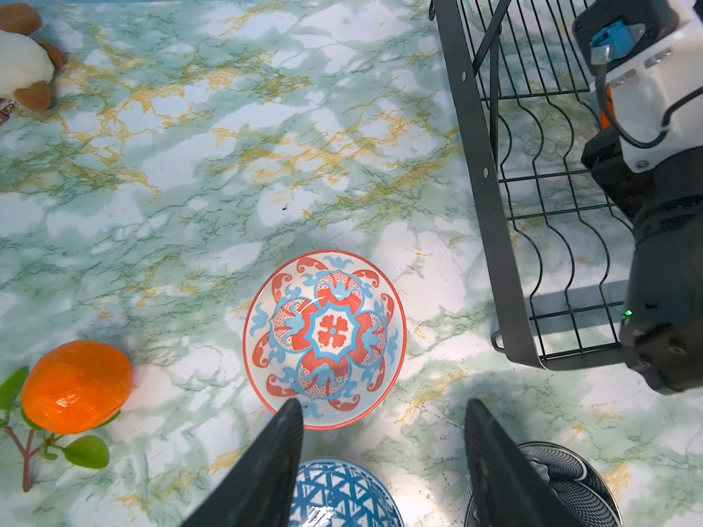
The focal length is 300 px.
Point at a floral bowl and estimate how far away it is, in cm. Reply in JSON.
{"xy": [324, 328], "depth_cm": 27.4}
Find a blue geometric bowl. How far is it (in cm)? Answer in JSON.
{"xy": [339, 495], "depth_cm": 19.7}
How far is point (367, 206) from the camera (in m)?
0.31
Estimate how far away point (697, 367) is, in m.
0.13
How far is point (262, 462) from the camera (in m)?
0.07
